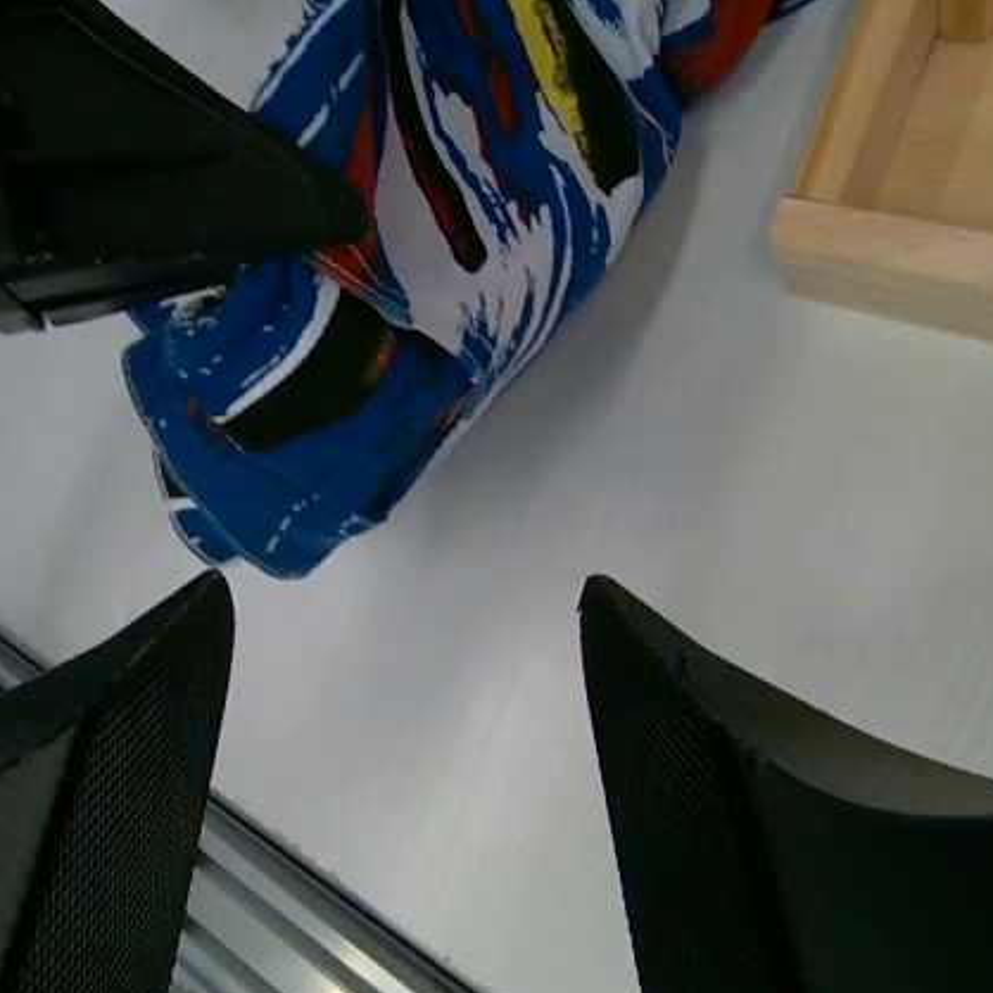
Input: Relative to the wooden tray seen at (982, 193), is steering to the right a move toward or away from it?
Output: toward
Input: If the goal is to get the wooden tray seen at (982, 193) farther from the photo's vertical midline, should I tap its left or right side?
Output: left
